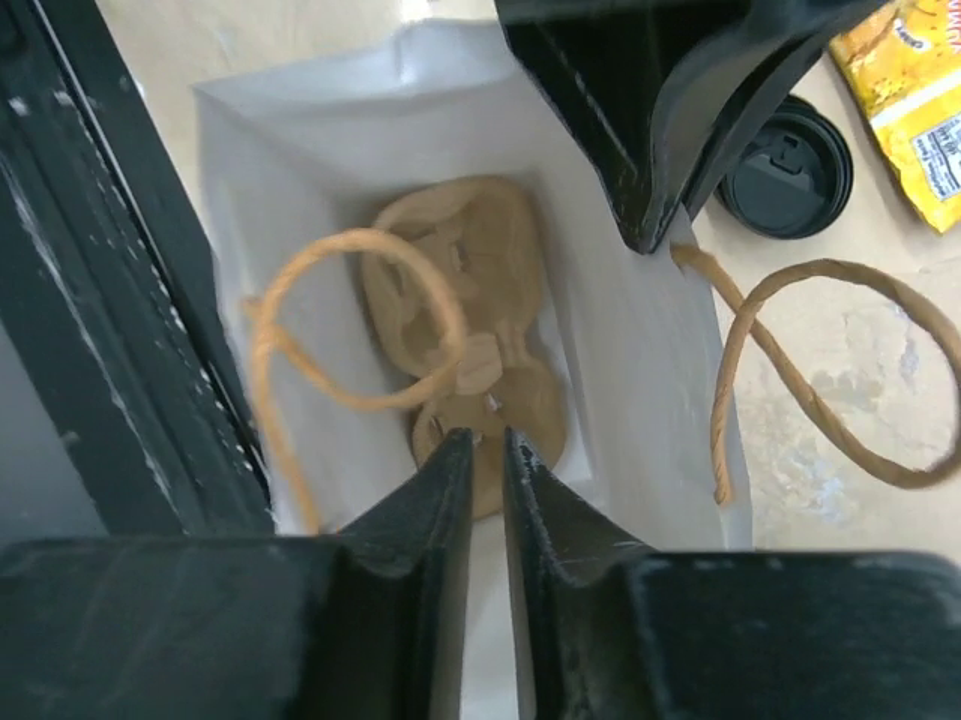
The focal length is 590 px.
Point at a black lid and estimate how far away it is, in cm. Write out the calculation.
Pixel: (786, 188)
Endpoints: (755, 230), (834, 126)
Span in the image = √((834 - 755)² + (230 - 126)²) = 131 px
Actual span ≈ 8.7 cm
Distance from the camera = focal length × actual span / span in the image = 590 × 8.7 / 131 = 39.2 cm
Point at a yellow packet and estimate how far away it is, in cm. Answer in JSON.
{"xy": [898, 60], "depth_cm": 41.1}
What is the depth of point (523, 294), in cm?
35.0
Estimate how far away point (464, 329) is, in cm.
34.2
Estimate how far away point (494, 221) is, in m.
0.334
